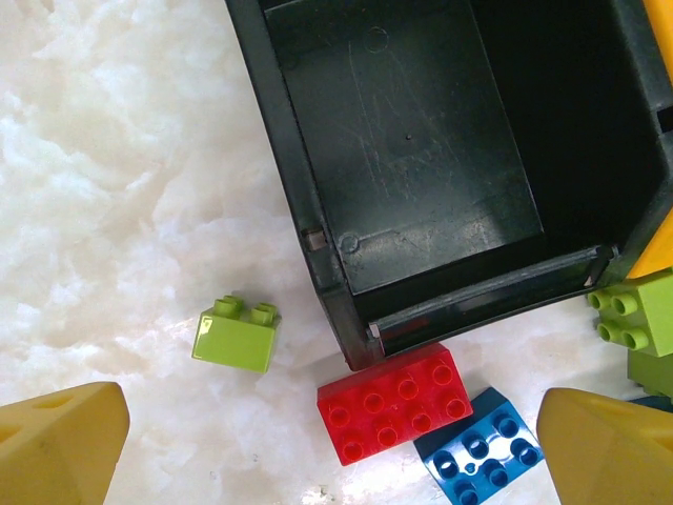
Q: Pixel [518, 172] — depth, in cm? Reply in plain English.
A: The camera is separated from pixel [518, 172] by 19.8 centimeters.
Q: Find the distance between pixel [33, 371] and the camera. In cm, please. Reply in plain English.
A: The estimated depth of pixel [33, 371] from the camera is 19.9 centimeters.
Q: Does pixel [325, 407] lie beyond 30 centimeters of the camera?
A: No.
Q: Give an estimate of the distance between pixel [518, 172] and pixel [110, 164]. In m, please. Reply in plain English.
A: The distance from pixel [518, 172] to pixel [110, 164] is 0.197 meters.
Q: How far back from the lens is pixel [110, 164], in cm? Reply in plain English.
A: The camera sees pixel [110, 164] at a depth of 19.9 centimeters.
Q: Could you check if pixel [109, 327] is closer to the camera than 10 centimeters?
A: No.
